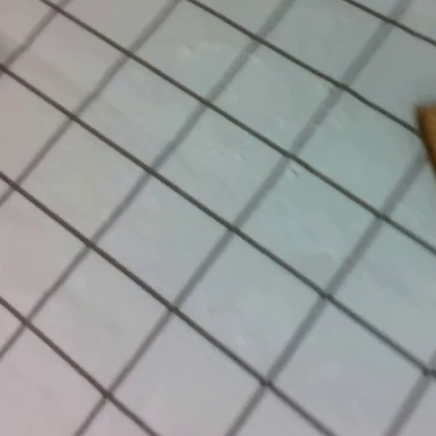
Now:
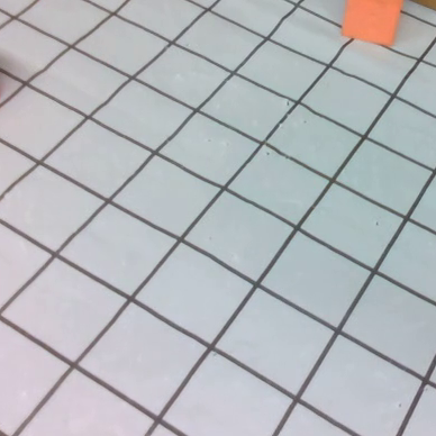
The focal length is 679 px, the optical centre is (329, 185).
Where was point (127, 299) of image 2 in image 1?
[103, 395]
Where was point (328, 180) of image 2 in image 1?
[375, 215]
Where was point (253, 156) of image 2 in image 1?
[276, 177]
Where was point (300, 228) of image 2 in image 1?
[332, 297]
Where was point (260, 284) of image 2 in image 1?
[271, 383]
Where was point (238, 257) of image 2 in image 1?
[245, 336]
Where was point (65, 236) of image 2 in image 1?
[38, 296]
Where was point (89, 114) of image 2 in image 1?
[75, 112]
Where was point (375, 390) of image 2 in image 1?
out of view
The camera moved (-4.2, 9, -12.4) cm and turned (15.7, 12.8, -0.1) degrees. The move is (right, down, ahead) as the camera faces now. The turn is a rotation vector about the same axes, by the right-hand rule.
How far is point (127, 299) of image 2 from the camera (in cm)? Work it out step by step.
In image 1: (103, 395)
Lens distortion: small
Corrected for the turn = (103, 395) rotated by (-15.7, -12.8, 0.1) degrees = (-135, 667)
Disparity in y = 667 - 299 = 368 px
Pixels from centre = 667 - 185 = 482 px
Depth = (focal length * move down - pixels from centre * move ahead) / disparity = (679 * 9 - 482 * (-12.4)) / 368 = (6111 - (-5976.8)) / 368 = 12087.8 / 368 = 32.8 cm
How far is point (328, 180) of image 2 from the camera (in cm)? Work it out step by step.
In image 1: (375, 215)
Lens distortion: small
Corrected for the turn = (375, 215) rotated by (-15.7, -12.8, 0.1) degrees = (220, 411)
Disparity in y = 411 - 180 = 231 px
Pixels from centre = 411 - 185 = 226 px
Depth = (focal length * move down - pixels from centre * move ahead) / disparity = (679 * 9 - 226 * (-12.4)) / 231 = (6111 - (-2802.4)) / 231 = 8913.4 / 231 = 38.6 cm
